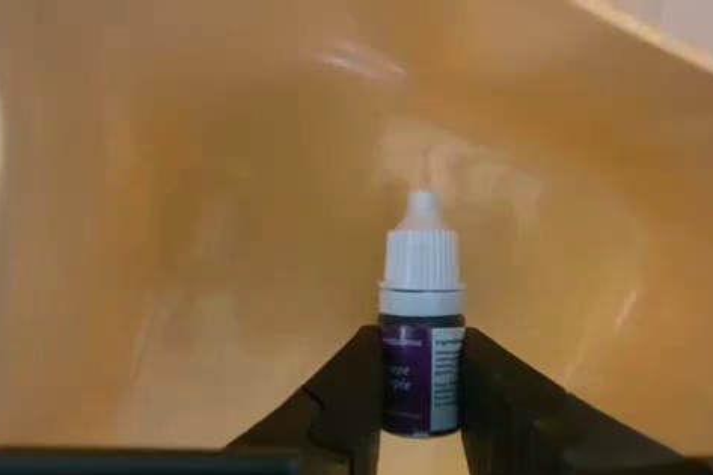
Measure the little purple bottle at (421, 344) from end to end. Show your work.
Actual span ≈ 5.0 cm
Opposite edges: (421, 192), (421, 436)
Span in pixels = 436 - 192 = 244 px
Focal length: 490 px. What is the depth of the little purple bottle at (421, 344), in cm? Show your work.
Distance = focal length × actual span / span in pixels = 490 × 5.0 / 244 = 10.0 cm
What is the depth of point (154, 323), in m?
0.114
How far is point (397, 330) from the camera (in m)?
0.095
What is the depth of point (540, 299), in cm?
12.7
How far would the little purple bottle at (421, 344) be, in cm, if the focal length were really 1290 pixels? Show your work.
Distance = focal length × actual span / span in pixels = 1290 × 5.0 / 244 = 26.4 cm
